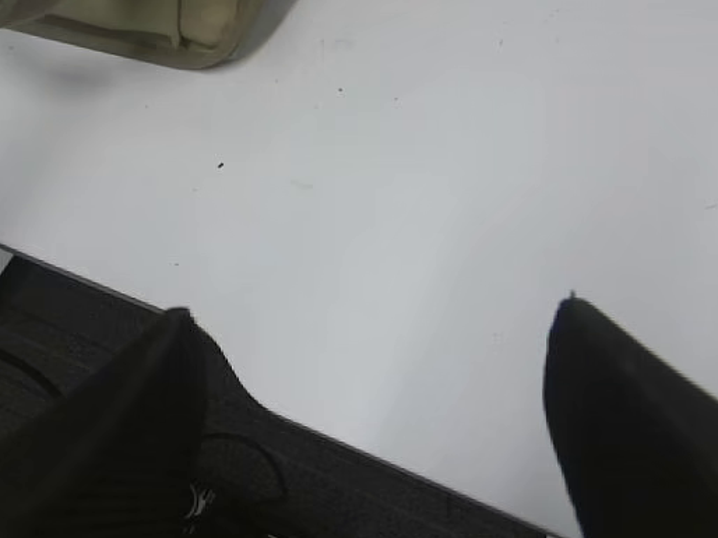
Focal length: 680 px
**Question:** What's the distance to the surface at (383, 158) from the camera position?
**Answer:** 37cm.

**Question:** Under 75cm from the camera, the surface at (620, 165)?
**Answer:** Yes.

**Question:** So how far away from us is the surface at (435, 139) in this picture?
**Answer:** 37cm.

**Question:** what is distance of the surface at (630, 492) to the camera
**Answer:** 9cm.

**Question:** Need to know how much deeper the surface at (165, 3) is than the surface at (193, 396).
**Answer:** 28cm.

**Question:** Quick check: how far is the surface at (383, 158) from the surface at (435, 139)?
**Answer:** 3cm.

